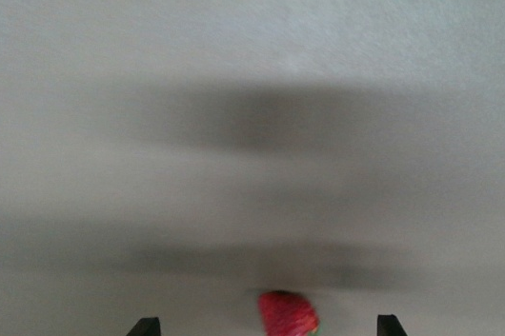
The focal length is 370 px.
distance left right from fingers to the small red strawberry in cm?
Right: 0.9cm
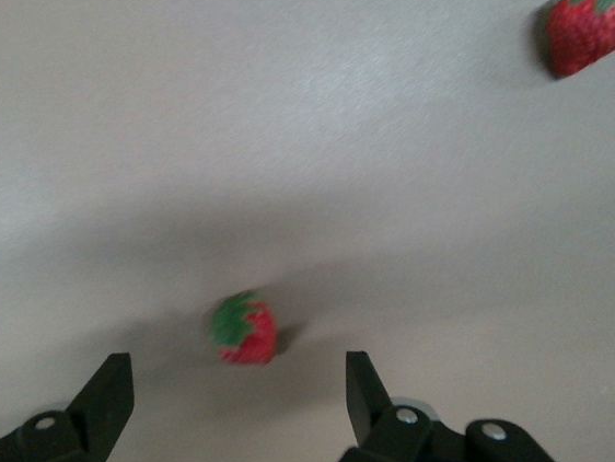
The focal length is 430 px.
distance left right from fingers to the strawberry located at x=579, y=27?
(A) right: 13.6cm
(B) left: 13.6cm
A
